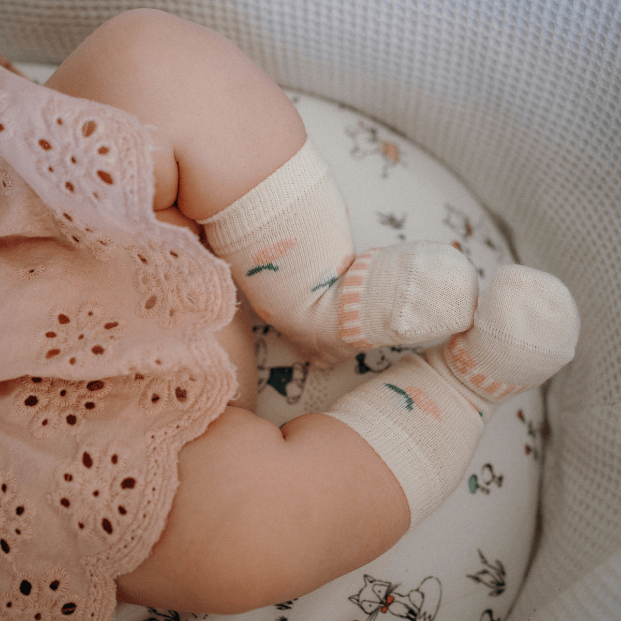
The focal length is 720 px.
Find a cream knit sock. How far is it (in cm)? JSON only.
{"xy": [328, 275], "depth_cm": 32.6}
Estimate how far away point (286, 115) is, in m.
0.311
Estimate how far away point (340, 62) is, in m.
0.390
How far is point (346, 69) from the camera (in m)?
0.393
